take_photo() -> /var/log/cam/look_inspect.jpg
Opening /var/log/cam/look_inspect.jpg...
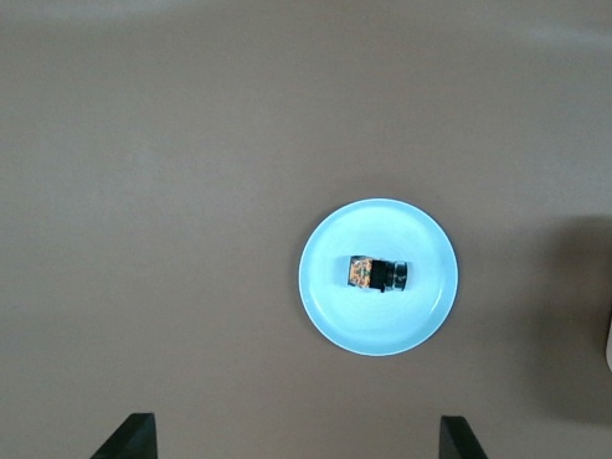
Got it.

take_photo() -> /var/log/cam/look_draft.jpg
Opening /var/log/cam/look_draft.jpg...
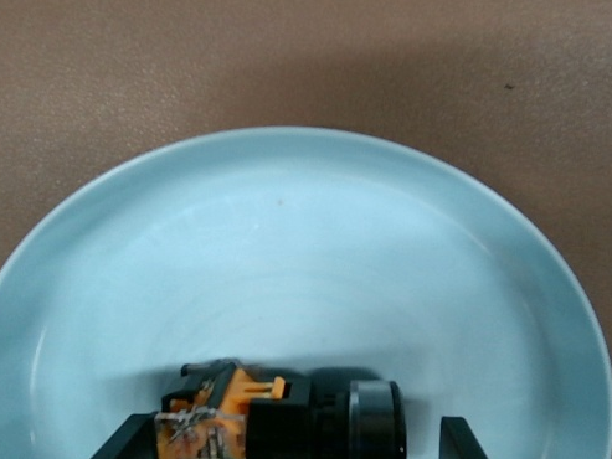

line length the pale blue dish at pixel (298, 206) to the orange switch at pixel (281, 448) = 2.5 inches.
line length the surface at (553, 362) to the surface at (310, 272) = 3.0 inches.
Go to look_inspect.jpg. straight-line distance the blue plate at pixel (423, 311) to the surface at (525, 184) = 7.7 inches.
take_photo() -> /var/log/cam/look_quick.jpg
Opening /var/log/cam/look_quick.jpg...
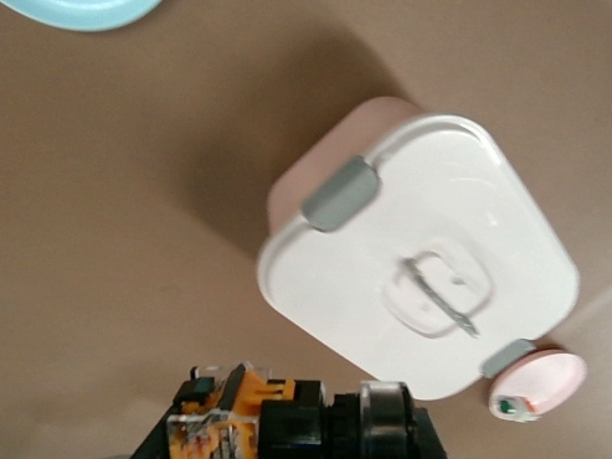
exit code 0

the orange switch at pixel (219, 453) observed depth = 4.8 inches.
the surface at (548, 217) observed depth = 25.4 inches.
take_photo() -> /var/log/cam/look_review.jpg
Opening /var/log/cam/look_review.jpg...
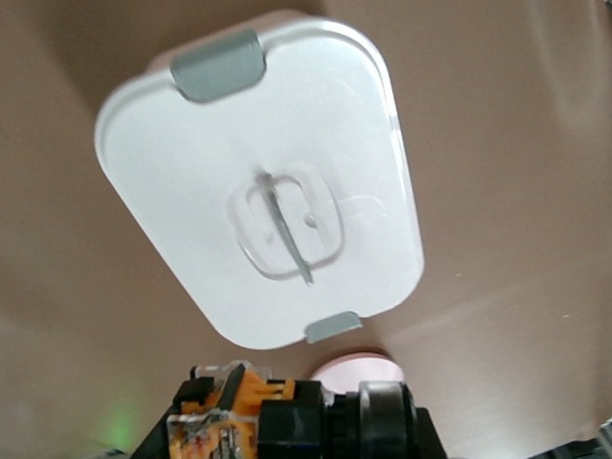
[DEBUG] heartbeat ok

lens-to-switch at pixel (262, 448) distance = 4.7 inches.
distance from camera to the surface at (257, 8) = 18.8 inches.
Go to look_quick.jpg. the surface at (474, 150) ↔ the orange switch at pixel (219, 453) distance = 13.0 inches.
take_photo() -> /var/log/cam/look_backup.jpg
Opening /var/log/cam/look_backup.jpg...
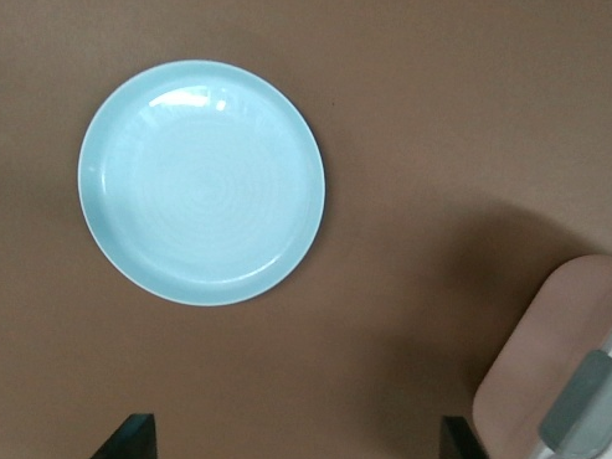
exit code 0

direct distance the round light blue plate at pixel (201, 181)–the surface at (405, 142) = 6.5 inches.
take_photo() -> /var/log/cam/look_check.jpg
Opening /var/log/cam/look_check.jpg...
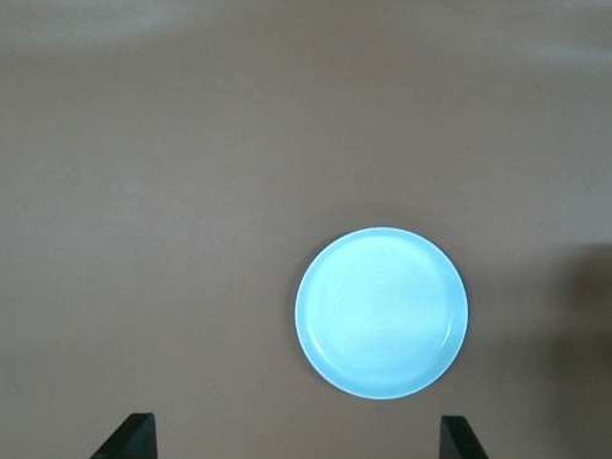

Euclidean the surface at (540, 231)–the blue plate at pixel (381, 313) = 7.9 inches.
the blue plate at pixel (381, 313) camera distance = 20.6 inches.
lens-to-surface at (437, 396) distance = 20.5 inches.
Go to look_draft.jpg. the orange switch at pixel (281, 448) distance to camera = 4.8 inches.
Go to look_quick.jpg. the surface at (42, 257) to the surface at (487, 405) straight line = 30.4 inches.
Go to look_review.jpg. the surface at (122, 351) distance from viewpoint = 28.9 inches.
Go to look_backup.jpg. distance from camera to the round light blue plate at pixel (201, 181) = 15.2 inches.
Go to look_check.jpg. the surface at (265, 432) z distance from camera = 20.9 inches.
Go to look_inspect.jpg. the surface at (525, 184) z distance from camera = 22.3 inches.
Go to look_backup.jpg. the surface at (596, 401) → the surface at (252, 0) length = 14.0 inches.
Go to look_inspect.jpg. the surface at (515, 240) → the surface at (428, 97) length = 7.9 inches.
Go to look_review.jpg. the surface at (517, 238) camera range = 28.7 inches.
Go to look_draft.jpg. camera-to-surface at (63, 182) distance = 5.6 inches.
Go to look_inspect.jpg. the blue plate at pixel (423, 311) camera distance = 22.4 inches.
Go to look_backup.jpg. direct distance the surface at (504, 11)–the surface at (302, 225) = 9.0 inches.
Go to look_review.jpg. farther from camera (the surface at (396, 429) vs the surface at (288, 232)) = The surface at (288, 232).
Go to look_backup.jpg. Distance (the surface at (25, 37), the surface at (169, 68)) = 4.4 inches.
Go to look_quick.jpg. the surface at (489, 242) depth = 17.5 inches.
